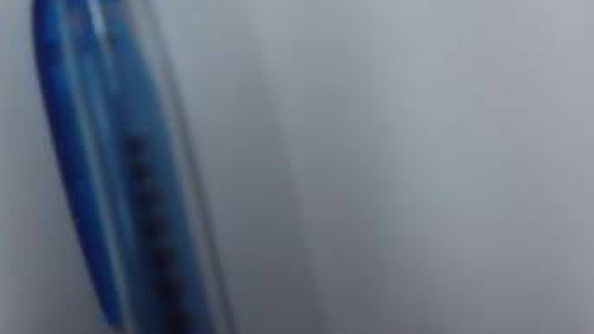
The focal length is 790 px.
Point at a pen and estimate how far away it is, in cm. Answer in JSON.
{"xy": [123, 149], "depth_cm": 10.4}
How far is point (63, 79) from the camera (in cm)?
10.3
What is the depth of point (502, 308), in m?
0.112
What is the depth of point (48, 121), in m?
0.106
